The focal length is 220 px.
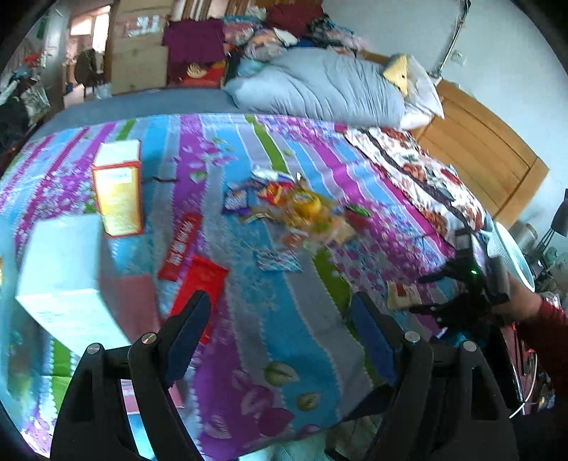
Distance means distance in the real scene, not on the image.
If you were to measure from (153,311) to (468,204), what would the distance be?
2.953 feet

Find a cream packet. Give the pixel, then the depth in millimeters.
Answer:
[403, 296], 346 millimeters

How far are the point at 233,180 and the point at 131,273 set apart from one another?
11.81 inches

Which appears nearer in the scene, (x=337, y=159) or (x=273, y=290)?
(x=273, y=290)

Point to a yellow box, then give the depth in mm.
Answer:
(119, 199), 247 mm

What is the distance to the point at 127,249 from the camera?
0.28 meters

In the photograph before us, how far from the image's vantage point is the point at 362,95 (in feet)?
2.66

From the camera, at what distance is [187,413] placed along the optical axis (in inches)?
6.35

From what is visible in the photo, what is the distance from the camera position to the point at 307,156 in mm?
651

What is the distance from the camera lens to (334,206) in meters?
0.51

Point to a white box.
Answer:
(64, 280)

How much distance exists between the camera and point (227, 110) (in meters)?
0.78

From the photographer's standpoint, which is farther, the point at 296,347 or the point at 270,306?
the point at 270,306

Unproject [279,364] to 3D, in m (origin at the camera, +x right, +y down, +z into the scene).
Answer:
(-0.004, 0.161, 0.242)

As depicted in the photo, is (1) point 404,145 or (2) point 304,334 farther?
(1) point 404,145

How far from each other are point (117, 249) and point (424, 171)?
949 millimetres

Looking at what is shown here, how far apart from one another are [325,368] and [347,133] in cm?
90.7

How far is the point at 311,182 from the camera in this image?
556 mm

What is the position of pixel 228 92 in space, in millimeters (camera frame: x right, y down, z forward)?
(-268, -716, 889)

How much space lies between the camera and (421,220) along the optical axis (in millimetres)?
589
